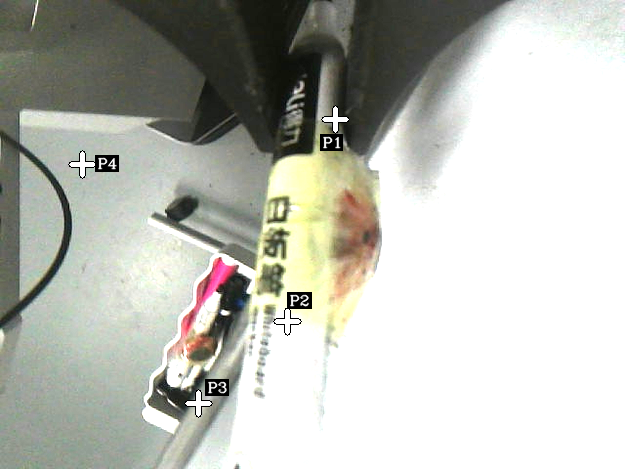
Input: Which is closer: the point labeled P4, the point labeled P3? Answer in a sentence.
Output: In this photo, of the point labeled P4 and the point labeled P3, the one closer to the camera is the point labeled P3.
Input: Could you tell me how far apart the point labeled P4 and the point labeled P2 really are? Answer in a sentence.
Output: The distance of the point labeled P4 from the point labeled P2 is about 1.345 m.
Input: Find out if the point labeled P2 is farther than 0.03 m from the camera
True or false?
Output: True.
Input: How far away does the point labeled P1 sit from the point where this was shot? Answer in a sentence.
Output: The point labeled P1 appears at a camera distance of 0.095 m.
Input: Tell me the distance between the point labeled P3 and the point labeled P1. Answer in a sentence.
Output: The direct distance between the point labeled P3 and the point labeled P1 works out to 0.208 m.
